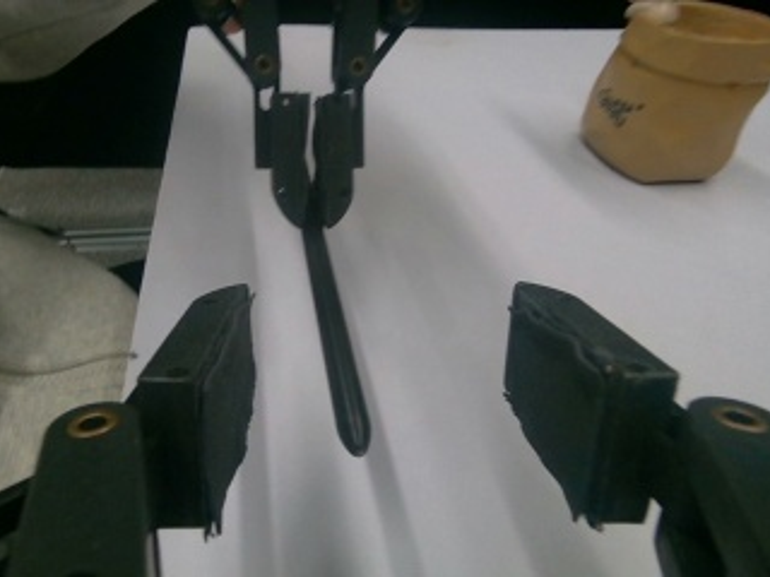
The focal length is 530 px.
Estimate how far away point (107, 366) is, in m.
0.225
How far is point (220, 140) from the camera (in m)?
0.308
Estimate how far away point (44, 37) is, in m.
0.286
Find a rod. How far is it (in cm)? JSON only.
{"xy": [333, 349], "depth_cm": 13.0}
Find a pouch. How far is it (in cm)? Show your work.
Position in the image: (682, 102)
Edges: (611, 53), (745, 120)
Size in the image = sqrt((745 - 611)^2 + (120 - 53)^2) = 150 px
True size: about 7.6 cm
Depth = focal length * true size / size in the image = 530 * 7.6 / 150 = 26.9 cm
